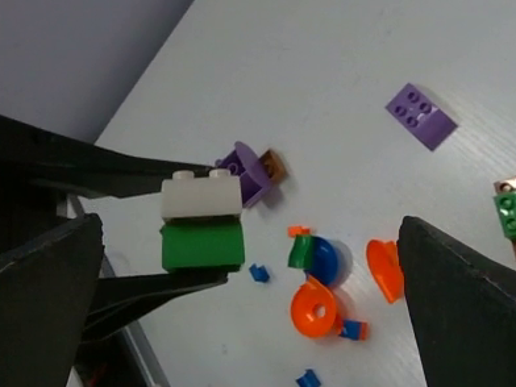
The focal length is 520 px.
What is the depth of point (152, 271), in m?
0.623
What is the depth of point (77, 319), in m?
0.130
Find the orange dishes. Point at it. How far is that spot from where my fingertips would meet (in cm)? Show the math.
Where the fingertips would meet: at (248, 227), depth ≈ 14.9 cm
Orange dishes: at (315, 311), depth ≈ 46.6 cm
Ahead = object depth − fingertip depth = 46.6 − 14.9 = 31.7 cm
Right of the fingertips ≈ 4.9 cm
Down from the fingertips ≈ 11.5 cm
Distance = √(ahead² + right² + down²) = √(31.7² + 4.9² + 11.5²) = 34.1 cm
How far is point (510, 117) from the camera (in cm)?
41.8
